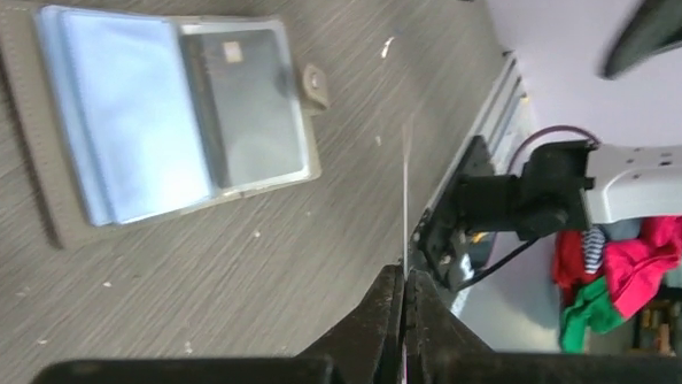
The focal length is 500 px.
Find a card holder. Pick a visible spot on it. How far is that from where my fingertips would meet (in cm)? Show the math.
Where the fingertips would meet: at (401, 273), depth ~ 14.9 cm
Card holder: at (141, 118), depth ~ 23.8 cm
Ahead = object depth - fingertip depth = 23.8 - 14.9 = 8.9 cm
Right of the fingertips ~ -12.7 cm
Down from the fingertips ~ -6.4 cm
Distance = sqrt(ahead**2 + right**2 + down**2) = sqrt(8.9**2 + (-12.7)**2 + (-6.4)**2) = 16.8 cm
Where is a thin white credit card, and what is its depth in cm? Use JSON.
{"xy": [405, 199], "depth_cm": 46.8}
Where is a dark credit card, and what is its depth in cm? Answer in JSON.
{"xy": [250, 107], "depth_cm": 28.6}
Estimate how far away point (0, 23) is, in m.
0.200
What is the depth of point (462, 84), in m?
0.588
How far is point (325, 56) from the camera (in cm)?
37.8
